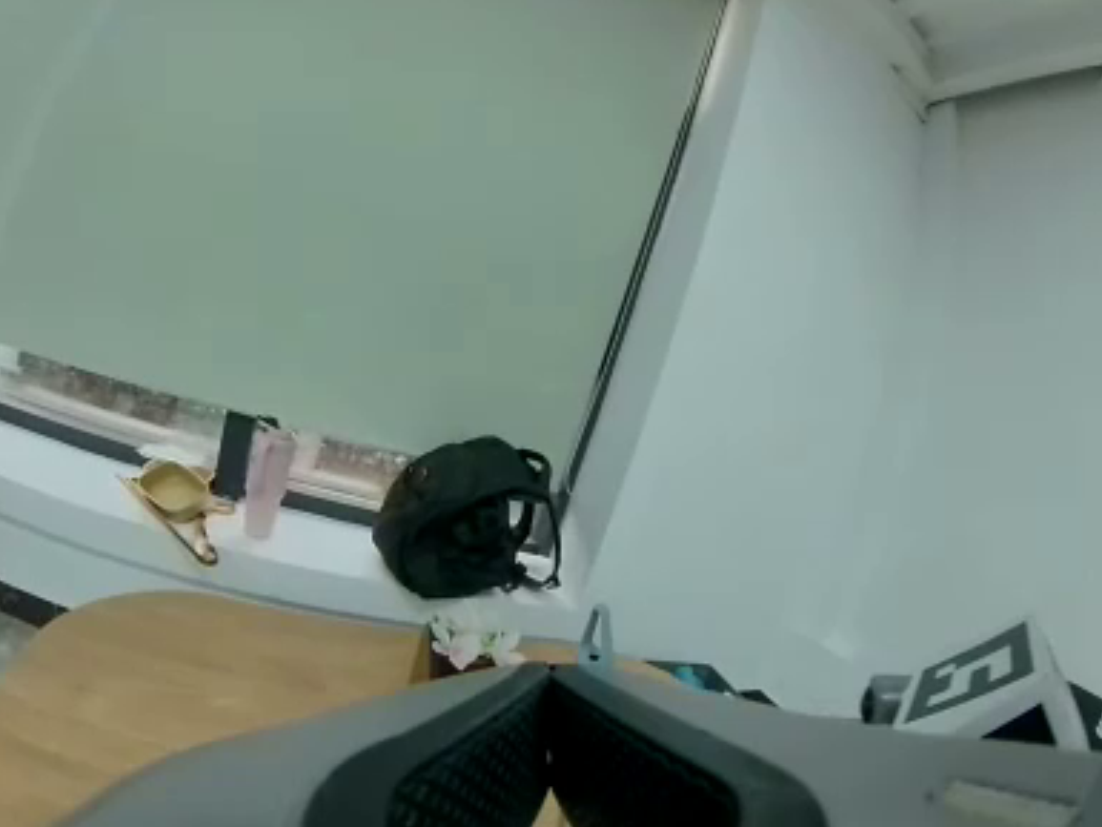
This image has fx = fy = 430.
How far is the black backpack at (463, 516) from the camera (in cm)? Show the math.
Physical size ≈ 33.4 cm
Edge pixels: (456, 444), (471, 592)
Apparent size = √((471 - 456)² + (592 - 444)²) = 149 px
Depth = focal length · physical size / apparent size = 430 · 33.4 / 149 = 96.4 cm
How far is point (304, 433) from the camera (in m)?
0.98
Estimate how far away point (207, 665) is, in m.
0.41
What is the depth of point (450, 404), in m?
1.08
